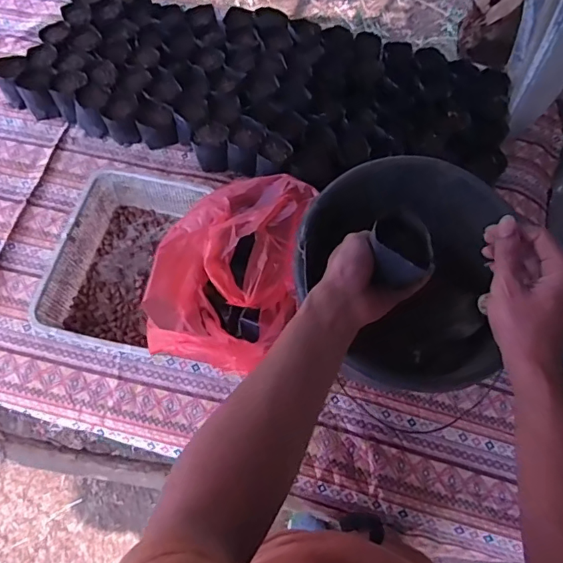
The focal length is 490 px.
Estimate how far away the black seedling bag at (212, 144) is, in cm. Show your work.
Edges: (211, 122), (211, 172)
Real size ≈ 9.1 cm
Apparent size = 172 - 122 = 50 px
Distance from the camera = focal length × real size / apparent size = 490 × 9.1 / 50 = 89.2 cm
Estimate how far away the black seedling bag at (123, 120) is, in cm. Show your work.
Edges: (118, 88), (122, 145)
Real size ≈ 10.5 cm
Apparent size = √((122 - 118)² + (145 - 88)²) = 57 px
Distance from the camera = focal length × real size / apparent size = 490 × 10.5 / 57 = 90.3 cm
